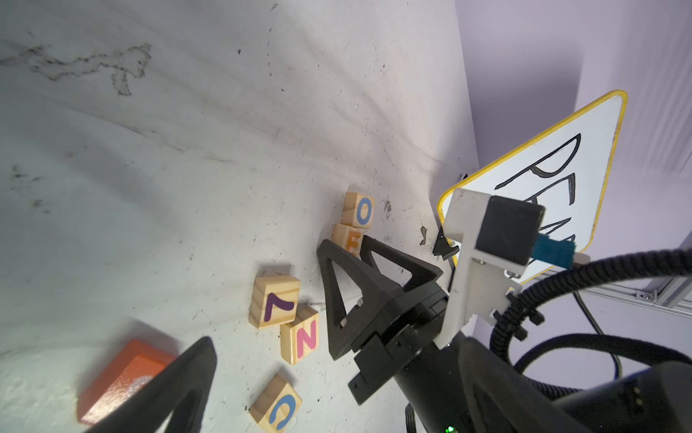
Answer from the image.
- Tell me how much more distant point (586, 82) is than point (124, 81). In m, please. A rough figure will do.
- approx. 0.26 meters
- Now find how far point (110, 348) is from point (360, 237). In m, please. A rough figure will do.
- approx. 0.18 meters
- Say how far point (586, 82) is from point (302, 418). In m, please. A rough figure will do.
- approx. 0.57 meters
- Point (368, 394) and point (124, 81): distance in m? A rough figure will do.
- approx. 0.20 meters
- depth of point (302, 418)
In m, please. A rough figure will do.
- approx. 0.22 meters
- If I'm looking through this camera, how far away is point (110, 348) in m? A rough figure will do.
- approx. 0.12 meters
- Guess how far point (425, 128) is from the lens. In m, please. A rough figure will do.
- approx. 0.34 meters
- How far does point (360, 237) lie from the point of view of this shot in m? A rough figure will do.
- approx. 0.23 meters
